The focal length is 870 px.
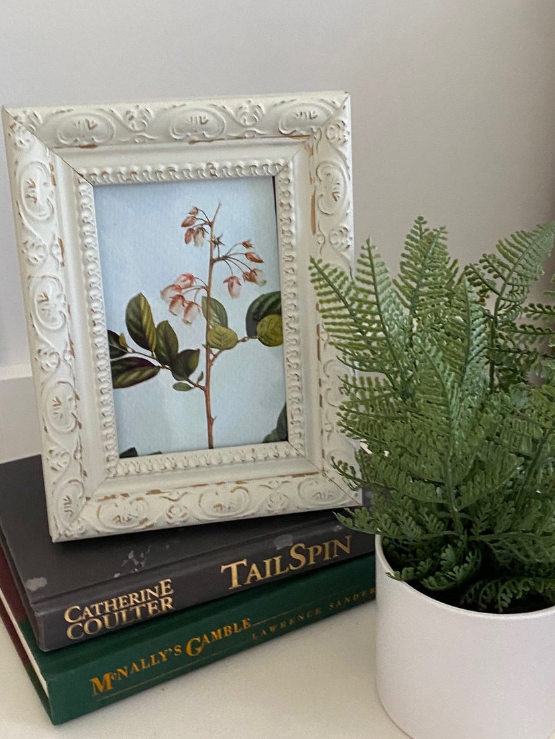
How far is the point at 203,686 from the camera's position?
0.64 m

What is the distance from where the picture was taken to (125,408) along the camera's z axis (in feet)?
2.14

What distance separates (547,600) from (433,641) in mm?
78

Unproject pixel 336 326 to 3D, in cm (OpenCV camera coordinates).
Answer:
(4, -3, 56)

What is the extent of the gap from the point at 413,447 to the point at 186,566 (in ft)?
0.68

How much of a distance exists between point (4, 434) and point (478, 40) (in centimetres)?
65

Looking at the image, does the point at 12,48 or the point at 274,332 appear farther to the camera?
the point at 12,48

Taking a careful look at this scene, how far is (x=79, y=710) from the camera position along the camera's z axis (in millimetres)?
604

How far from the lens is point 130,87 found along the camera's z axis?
33.7 inches

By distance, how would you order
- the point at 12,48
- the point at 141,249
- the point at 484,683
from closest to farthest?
the point at 484,683, the point at 141,249, the point at 12,48

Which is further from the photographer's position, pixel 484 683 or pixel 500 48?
pixel 500 48

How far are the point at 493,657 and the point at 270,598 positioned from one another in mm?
189

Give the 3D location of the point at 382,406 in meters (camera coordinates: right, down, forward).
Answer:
(0.07, 0.02, 0.55)

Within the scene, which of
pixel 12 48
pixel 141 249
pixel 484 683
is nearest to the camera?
pixel 484 683

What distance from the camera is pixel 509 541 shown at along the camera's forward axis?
519mm

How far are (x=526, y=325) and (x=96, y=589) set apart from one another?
35 cm

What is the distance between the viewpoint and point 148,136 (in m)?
0.61

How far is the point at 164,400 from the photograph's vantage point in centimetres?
66

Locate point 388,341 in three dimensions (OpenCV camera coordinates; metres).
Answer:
(0.07, -0.02, 0.53)

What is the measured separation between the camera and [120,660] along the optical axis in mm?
601

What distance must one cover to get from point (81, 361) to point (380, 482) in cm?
23

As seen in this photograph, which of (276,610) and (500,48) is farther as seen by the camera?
(500,48)

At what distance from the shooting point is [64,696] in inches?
23.3
